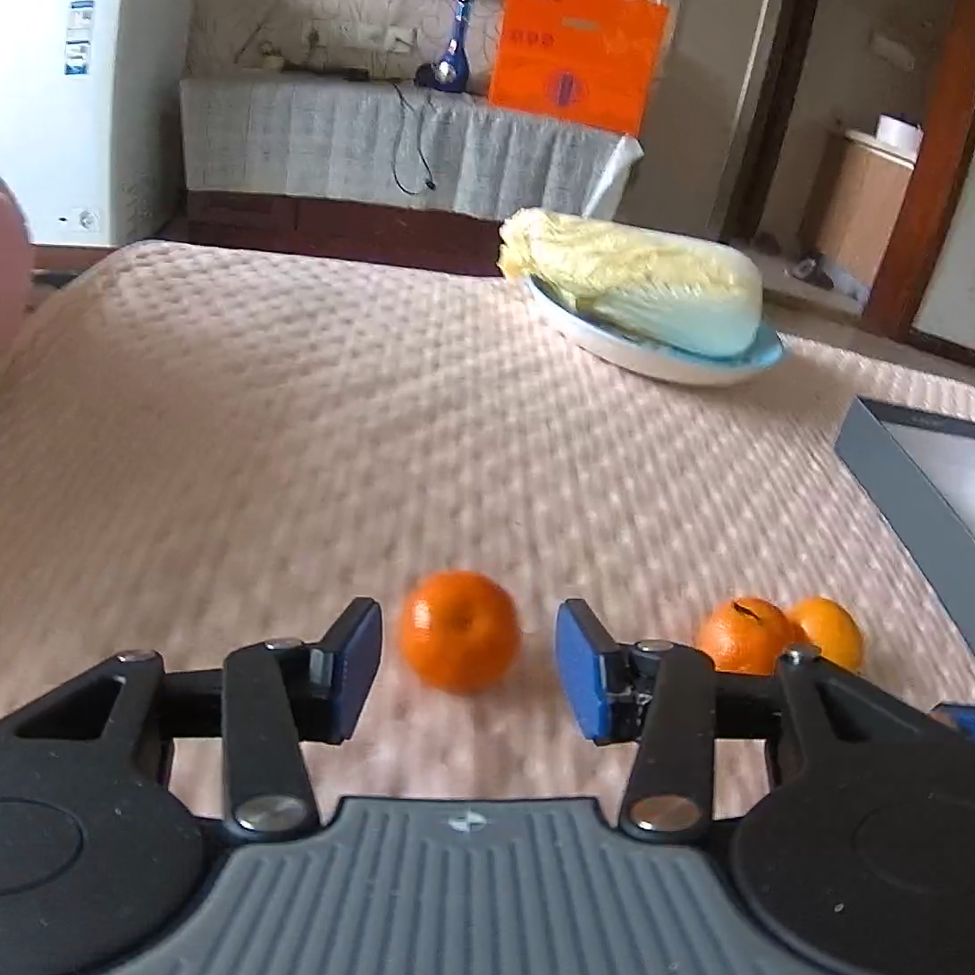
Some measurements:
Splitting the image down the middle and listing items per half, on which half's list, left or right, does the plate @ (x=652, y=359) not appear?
left
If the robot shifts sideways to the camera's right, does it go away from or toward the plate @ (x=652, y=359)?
toward
